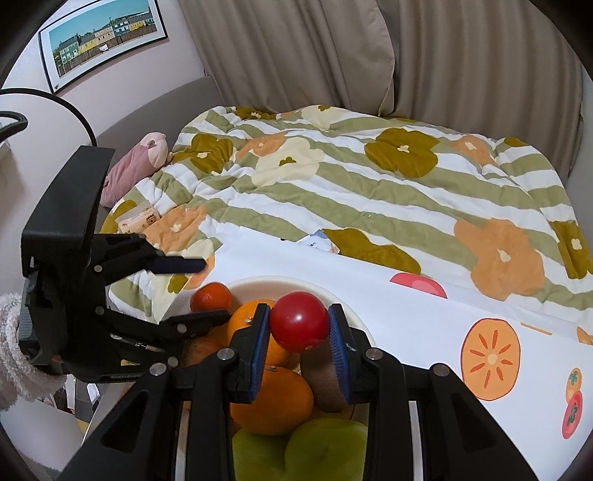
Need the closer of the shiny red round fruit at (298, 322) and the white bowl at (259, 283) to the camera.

It's the shiny red round fruit.

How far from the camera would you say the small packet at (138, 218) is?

63 cm, roughly.

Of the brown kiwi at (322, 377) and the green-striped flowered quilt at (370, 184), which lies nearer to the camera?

The brown kiwi, by the look of it.

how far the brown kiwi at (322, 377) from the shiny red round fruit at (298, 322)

About 7 cm, straight-line.

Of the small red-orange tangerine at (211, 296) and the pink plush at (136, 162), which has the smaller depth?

The small red-orange tangerine is the nearer one.

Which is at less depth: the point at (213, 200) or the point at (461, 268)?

The closer one is the point at (461, 268).

